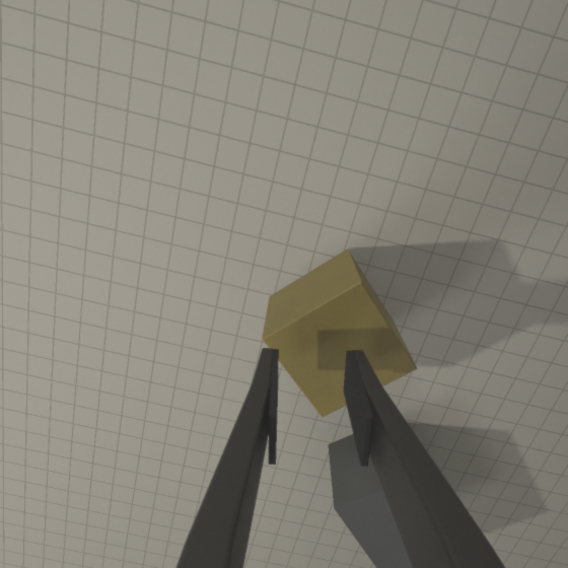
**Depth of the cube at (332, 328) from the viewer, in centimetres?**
15.8 cm

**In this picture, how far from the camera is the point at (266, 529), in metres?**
0.263 m

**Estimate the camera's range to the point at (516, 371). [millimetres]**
215 mm

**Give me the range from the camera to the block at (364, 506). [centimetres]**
19.5 cm

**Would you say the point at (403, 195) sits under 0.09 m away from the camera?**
no

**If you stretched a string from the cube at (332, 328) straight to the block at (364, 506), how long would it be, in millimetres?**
100 mm

